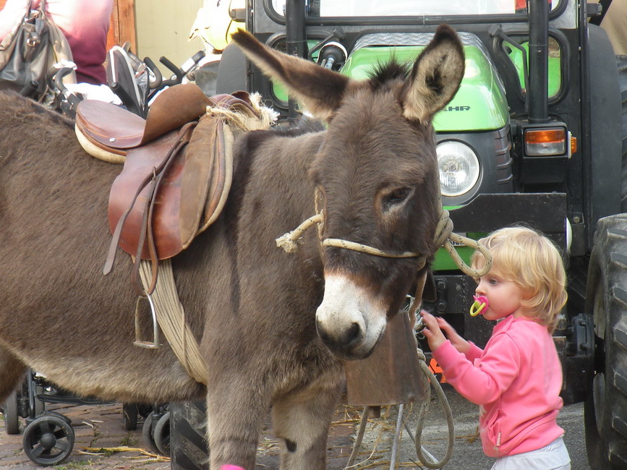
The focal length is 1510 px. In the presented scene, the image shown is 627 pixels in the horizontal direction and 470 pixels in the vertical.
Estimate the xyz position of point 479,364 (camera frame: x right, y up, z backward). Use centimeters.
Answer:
(55, -43, -504)

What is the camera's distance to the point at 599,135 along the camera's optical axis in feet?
25.0

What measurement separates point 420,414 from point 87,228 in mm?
1458

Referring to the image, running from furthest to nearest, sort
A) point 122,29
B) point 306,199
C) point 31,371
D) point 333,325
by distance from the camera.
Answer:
point 122,29 > point 31,371 > point 306,199 > point 333,325

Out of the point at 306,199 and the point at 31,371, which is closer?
the point at 306,199

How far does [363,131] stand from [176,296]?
1.20m

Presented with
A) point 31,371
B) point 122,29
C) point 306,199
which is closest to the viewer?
point 306,199

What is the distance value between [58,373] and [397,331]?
1319 millimetres

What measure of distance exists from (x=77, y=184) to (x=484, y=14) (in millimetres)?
3398

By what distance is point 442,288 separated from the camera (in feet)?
21.6

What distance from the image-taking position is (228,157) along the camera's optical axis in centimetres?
512

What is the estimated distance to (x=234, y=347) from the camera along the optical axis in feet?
16.0

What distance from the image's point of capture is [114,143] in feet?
18.5

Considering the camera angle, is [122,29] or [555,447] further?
[122,29]

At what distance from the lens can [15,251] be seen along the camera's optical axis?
5671mm

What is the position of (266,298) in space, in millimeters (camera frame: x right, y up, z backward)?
(-151, -206, -4847)

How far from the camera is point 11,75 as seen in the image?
9109 mm

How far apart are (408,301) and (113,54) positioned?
12.3 ft

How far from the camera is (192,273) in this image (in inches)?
206

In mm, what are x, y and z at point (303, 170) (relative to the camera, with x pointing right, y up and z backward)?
(-33, 211, -4902)

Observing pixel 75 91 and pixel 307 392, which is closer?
pixel 307 392

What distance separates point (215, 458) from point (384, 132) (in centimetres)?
126

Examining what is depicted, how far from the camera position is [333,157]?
427cm
